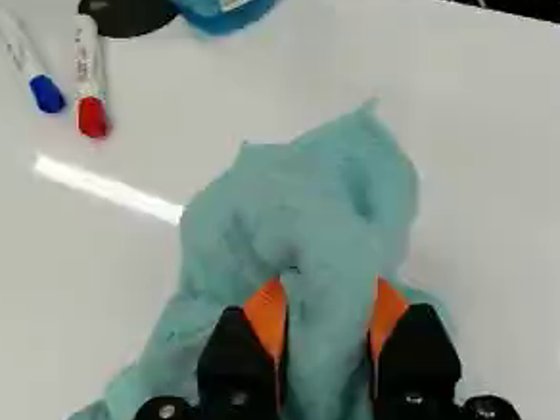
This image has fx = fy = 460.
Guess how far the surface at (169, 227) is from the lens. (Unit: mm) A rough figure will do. The camera sees the surface at (169, 227) at a depth of 293 millimeters.
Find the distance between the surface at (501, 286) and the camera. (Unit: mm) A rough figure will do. From the viewpoint of this photo, the surface at (501, 286) is 253 millimeters away.
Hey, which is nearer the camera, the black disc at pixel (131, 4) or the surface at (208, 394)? From the camera's viewpoint, the closer of the black disc at pixel (131, 4) and the surface at (208, 394) is the surface at (208, 394).
